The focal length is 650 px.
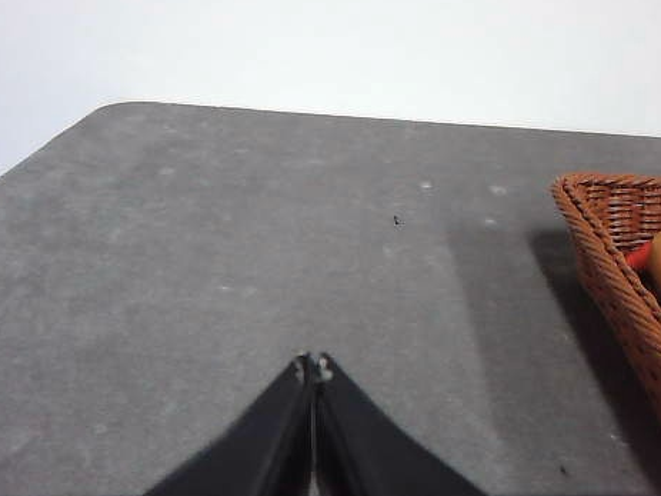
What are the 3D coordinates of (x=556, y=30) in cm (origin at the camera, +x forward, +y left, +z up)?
(70.9, -24.3, 23.5)

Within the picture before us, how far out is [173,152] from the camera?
0.630m

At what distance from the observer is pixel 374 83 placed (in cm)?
74.2

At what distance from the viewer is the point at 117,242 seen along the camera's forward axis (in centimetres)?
45.5

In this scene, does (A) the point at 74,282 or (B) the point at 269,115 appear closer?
(A) the point at 74,282

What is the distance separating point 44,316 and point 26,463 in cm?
11.4

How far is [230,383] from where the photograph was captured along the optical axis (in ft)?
1.085

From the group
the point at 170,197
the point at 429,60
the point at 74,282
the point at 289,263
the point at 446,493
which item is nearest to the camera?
the point at 446,493

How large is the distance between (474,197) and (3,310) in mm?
378

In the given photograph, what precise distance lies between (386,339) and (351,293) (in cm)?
5.0

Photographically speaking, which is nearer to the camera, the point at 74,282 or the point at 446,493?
the point at 446,493

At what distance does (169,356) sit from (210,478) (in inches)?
10.83

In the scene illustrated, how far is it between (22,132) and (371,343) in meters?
0.603

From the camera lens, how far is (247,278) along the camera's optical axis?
0.425 metres

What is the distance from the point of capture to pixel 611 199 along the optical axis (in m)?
0.460

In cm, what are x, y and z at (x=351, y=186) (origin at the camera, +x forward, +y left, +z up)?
(57.5, -1.9, 5.5)

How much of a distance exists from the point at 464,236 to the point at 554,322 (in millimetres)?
117

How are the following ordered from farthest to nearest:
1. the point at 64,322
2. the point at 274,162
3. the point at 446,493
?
1. the point at 274,162
2. the point at 64,322
3. the point at 446,493

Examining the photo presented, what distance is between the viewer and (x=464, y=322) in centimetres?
39.5

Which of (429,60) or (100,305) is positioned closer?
(100,305)

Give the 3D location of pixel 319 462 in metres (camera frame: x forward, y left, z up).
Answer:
(0.115, 0.002, -0.038)

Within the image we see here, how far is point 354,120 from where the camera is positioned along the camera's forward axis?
753mm

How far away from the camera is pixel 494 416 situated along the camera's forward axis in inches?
12.75
